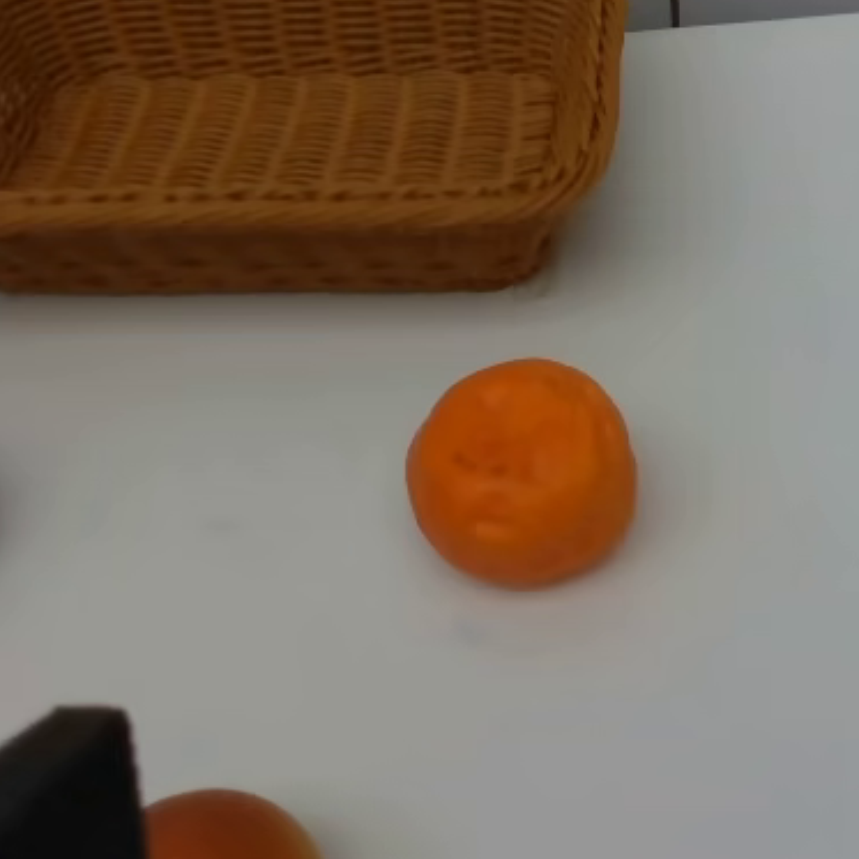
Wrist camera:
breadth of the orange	3 inches
